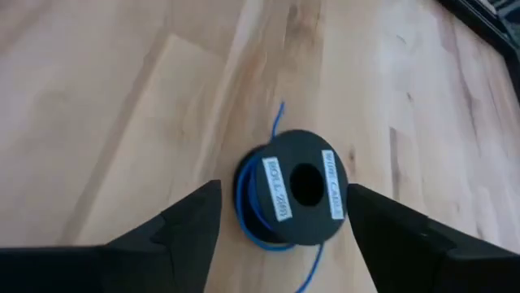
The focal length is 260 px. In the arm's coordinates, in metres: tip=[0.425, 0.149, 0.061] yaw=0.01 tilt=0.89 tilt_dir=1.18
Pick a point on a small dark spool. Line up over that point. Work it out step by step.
Small dark spool: at (296, 146)
Where the gripper would land: (253, 208)
Offset right in the picture: about 0.024 m
Offset up in the picture: about 0.038 m
Picture right, in the arm's axes = (cos(yaw), sin(yaw)) = (cos(0.01), sin(0.01)) = (1.000, 0.010)
Picture up, in the arm's axes = (-sin(yaw), cos(yaw)) = (-0.010, 1.000)
Move = offset right * picture right + offset up * picture up = 0.024 * (1.000, 0.010) + 0.038 * (-0.010, 1.000) = (0.024, 0.038) m
New position = tip + move = (0.425, 0.149) + (0.024, 0.038) = (0.449, 0.187) m
Length of the move = sqrt(0.024^2 + 0.038^2) = 0.045 m
Lined up already (within 0.02 m)? 0.045 >= 0.02, so no
